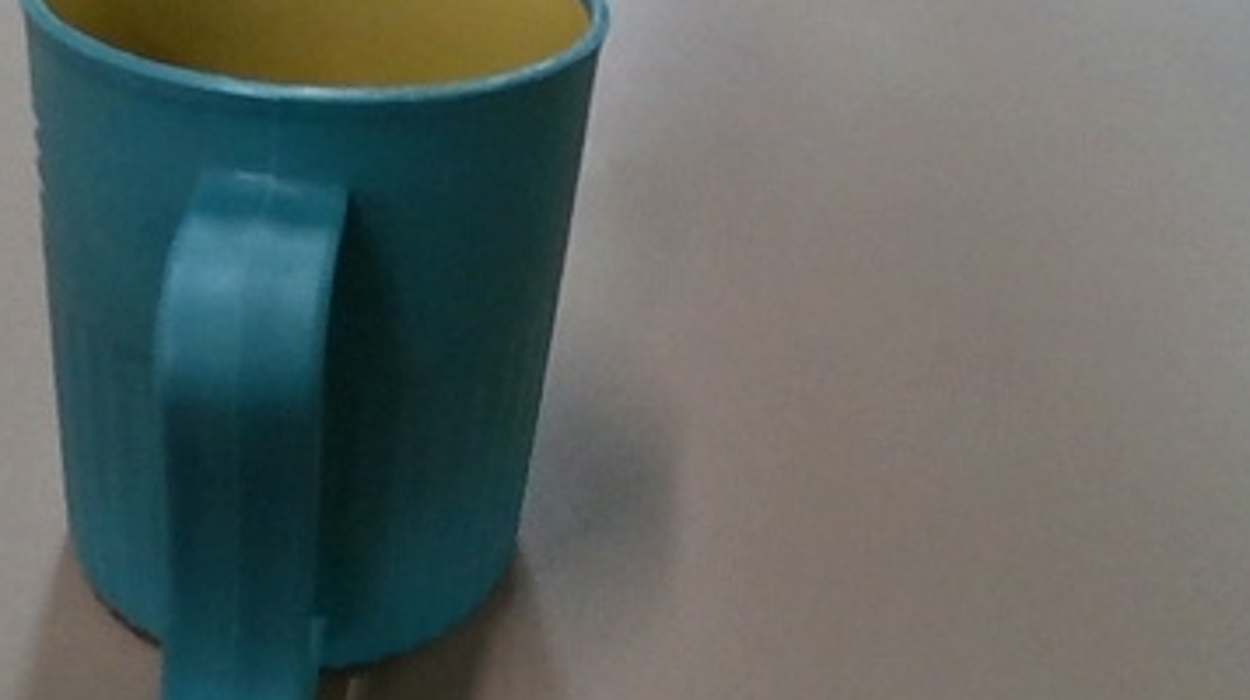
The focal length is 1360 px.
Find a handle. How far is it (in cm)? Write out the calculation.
Location: (243, 306)
Edges: (165, 456), (319, 465)
Size in the image = sqrt((319 - 165)**2 + (465 - 456)**2) = 154 px
Actual size ~ 1.7 cm
Depth = focal length * actual size / size in the image = 1360 * 1.7 / 154 = 15.0 cm
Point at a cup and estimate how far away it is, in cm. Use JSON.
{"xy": [313, 113], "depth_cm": 15.7}
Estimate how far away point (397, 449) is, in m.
0.18
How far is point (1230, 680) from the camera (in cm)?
22.1
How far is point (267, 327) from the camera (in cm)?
14.4
